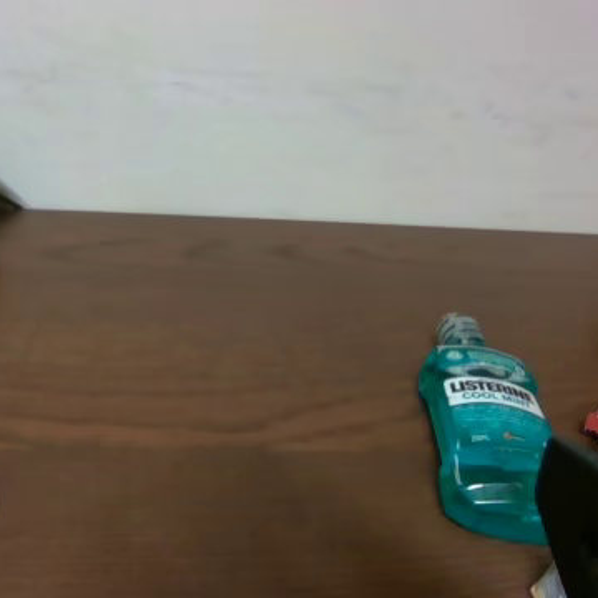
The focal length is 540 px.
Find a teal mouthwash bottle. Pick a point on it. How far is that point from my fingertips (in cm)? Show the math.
Where the fingertips would meet: at (252, 494), depth ~ 9.5 cm
Teal mouthwash bottle: at (475, 381), depth ~ 33.7 cm
Forward = object depth - fingertip depth = 33.7 - 9.5 = 24.2 cm
Right of the fingertips ~ 13.9 cm
Down from the fingertips ~ 1.8 cm
Total distance = sqrt(forward**2 + right**2 + down**2) = sqrt(24.2**2 + 13.9**2 + 1.8**2) = 28.0 cm
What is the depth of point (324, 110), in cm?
57.2
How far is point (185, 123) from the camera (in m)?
0.569
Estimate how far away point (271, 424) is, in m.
0.342
